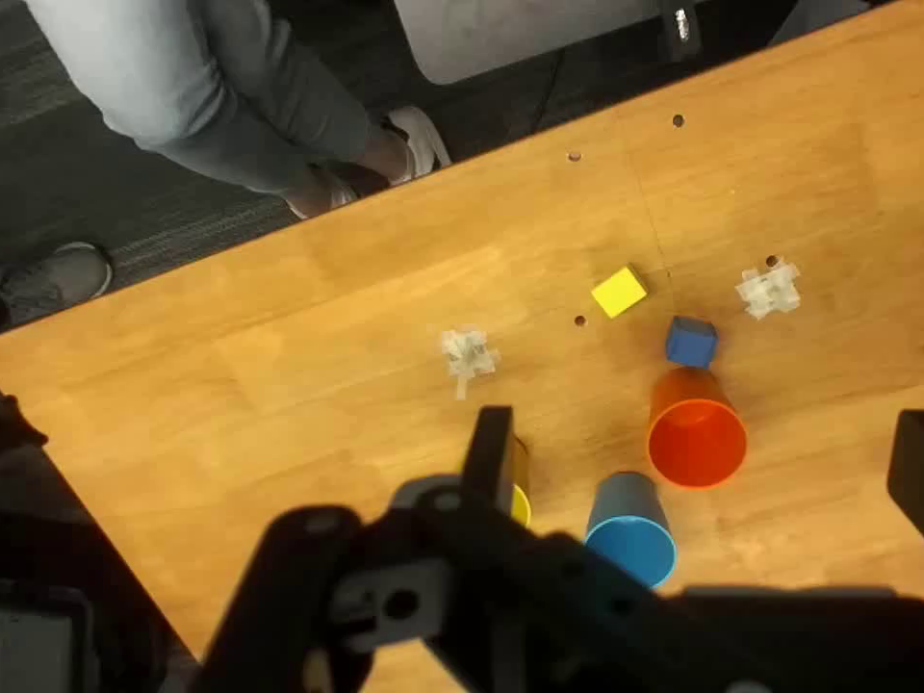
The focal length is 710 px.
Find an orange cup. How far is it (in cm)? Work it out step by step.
Pixel: (695, 434)
Edges: (696, 369), (696, 486)
Apparent size = 486 - 369 = 117 px
Actual size ~ 9.6 cm
Depth = focal length * actual size / apparent size = 710 * 9.6 / 117 = 58.3 cm
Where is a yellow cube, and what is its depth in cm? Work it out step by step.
Pixel: (623, 290)
Edges: (600, 305), (638, 279)
Apparent size = sqrt((638 - 600)**2 + (305 - 279)**2) = 46 px
Actual size ~ 3.6 cm
Depth = focal length * actual size / apparent size = 710 * 3.6 / 46 = 55.6 cm
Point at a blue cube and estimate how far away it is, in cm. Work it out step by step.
Pixel: (691, 333)
Edges: (667, 337), (715, 348)
Apparent size = sqrt((715 - 667)**2 + (348 - 337)**2) = 49 px
Actual size ~ 3.8 cm
Depth = focal length * actual size / apparent size = 710 * 3.8 / 49 = 55.1 cm
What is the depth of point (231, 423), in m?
0.644
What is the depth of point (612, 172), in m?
0.539
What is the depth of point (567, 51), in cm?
126.0
